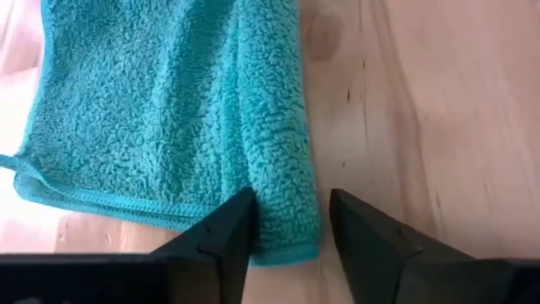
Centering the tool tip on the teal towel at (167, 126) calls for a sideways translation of fifty-nine millimetres left.
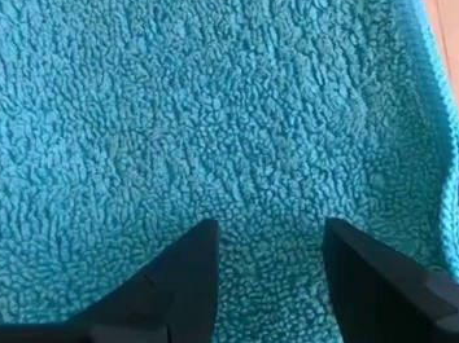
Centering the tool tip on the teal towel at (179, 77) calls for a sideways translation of twenty-six millimetres left.
